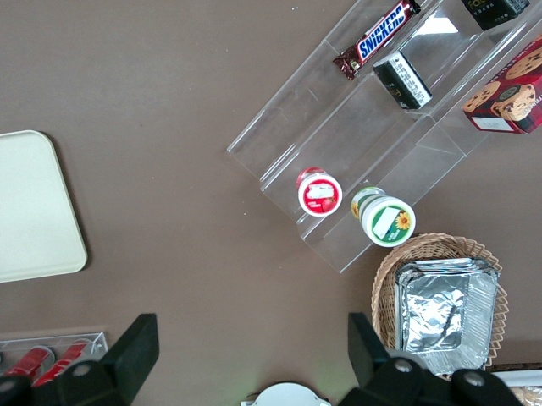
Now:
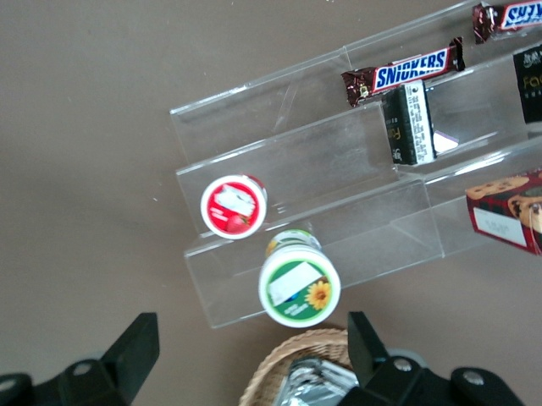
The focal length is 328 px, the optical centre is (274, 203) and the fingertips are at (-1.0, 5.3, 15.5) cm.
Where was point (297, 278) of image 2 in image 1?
[387, 218]
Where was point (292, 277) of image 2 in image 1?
[384, 219]
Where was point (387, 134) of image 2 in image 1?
[390, 93]
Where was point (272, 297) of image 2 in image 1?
[377, 235]
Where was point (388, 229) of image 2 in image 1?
[421, 157]
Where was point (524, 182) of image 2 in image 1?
[497, 86]
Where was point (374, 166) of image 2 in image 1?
[390, 116]
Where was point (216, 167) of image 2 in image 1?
[285, 173]
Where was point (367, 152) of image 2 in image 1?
[380, 110]
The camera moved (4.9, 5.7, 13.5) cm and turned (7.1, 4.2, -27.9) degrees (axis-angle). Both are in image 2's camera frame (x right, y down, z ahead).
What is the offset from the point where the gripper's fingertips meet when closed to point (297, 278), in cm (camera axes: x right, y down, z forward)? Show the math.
Same point in image 1: (387, 218)
Lens distortion: small
Without the rotation = (387, 218) rotated by (-7.1, -4.2, 27.9) degrees = (334, 303)
Parallax in x = 334 - 297 = 37 px
Pixels from centre = 334 - 274 = 60 px
Depth = (focal length × move right - pixels from centre × move ahead) / parallax = (328 × 4.9 - 60 × 13.5) / 37 = (1607.2 - 810) / 37 = 797.2 / 37 = 21.5 cm
Right of the camera = (x - centre x) × depth / focal length = (297 - 274) × 21.5 / 328 = 1.5 cm
Down from the camera = (y - centre y) × depth / focal length = (278 - 203) × 21.5 / 328 = 4.9 cm
Offset = (right, down, depth) - fingertips = (1.5, 4.9, 21.5) - (-1.0, 5.3, 15.5) = (2.5, -0.4, 6.0) cm
Between the fingers? no
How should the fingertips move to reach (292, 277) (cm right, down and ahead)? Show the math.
Same point in image 1: (384, 219)
Lens distortion: small
Without the rotation = (384, 219) rotated by (-7.1, -4.2, 27.9) degrees = (331, 302)
Parallax in x = 331 - 292 = 39 px
Pixels from centre = 331 - 274 = 57 px
Depth = (focal length × move right - pixels from centre × move ahead) / parallax = (328 × 4.9 - 57 × 13.5) / 39 = (1607.2 - 769.5) / 39 = 837.7 / 39 = 21.5 cm
Right of the camera = (x - centre x) × depth / focal length = (292 - 274) × 21.5 / 328 = 1.2 cm
Down from the camera = (y - centre y) × depth / focal length = (277 - 203) × 21.5 / 328 = 4.9 cm
Offset = (right, down, depth) - fingertips = (1.2, 4.9, 21.5) - (-1.0, 5.3, 15.5) = (2.2, -0.4, 6.0) cm
Between the fingers? no
